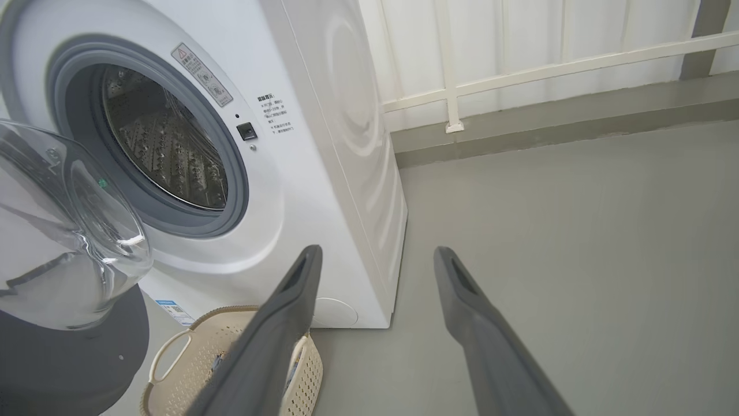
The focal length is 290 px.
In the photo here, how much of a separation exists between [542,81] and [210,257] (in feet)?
4.197

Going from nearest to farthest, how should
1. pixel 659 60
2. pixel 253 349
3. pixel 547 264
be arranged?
1. pixel 253 349
2. pixel 547 264
3. pixel 659 60

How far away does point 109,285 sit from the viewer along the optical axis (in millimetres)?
334

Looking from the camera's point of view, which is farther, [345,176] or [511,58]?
[511,58]

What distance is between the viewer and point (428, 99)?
111.3cm

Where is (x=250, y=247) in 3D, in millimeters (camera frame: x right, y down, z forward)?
(-215, 69, 514)

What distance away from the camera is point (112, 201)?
36.4cm

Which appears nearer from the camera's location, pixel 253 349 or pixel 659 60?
pixel 253 349

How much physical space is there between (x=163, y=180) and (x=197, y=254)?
0.171 m

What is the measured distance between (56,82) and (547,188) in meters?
1.062

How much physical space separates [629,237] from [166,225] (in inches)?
37.15

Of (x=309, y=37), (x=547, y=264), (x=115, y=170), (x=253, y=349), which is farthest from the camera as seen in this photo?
(x=547, y=264)

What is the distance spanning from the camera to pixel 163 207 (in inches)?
21.19

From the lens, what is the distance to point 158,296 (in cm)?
66.6

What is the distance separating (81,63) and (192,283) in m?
0.430

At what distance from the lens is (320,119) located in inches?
14.38

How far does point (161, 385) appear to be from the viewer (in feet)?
1.625

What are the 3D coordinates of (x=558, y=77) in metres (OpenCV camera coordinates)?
(0.725, -0.507, 1.080)

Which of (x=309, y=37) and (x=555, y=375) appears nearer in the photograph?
(x=309, y=37)

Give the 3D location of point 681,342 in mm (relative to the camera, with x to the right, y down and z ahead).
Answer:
(485, 207, 421)

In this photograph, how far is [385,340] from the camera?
1.885 ft

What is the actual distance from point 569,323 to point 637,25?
990mm

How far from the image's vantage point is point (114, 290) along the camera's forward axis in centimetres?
33.8
